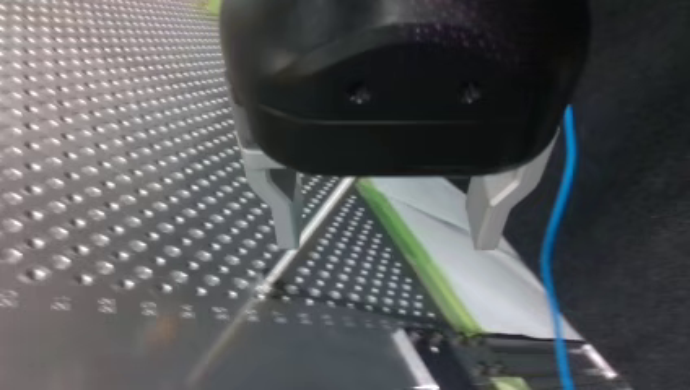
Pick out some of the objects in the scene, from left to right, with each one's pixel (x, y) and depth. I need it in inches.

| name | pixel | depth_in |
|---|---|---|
| green tape strip | [409, 244] | 20.5 |
| white paper sheet | [495, 286] | 23.4 |

